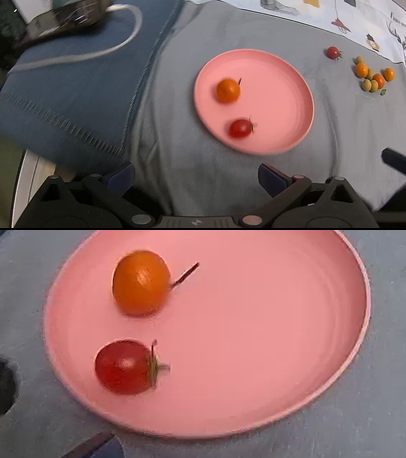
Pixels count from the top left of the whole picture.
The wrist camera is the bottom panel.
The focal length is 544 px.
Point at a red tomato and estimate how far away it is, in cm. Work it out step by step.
Pixel: (124, 368)
Opposite edges: (113, 342), (144, 392)
Size in the image = sqrt((144 - 113)^2 + (392 - 342)^2) = 59 px
Real size ≈ 3.3 cm
Distance from the camera = focal length * real size / size in the image = 544 * 3.3 / 59 = 30.4 cm
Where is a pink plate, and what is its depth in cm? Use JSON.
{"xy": [274, 279], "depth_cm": 35.7}
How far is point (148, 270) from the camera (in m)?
0.331
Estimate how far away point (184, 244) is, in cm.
38.2
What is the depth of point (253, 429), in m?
0.291
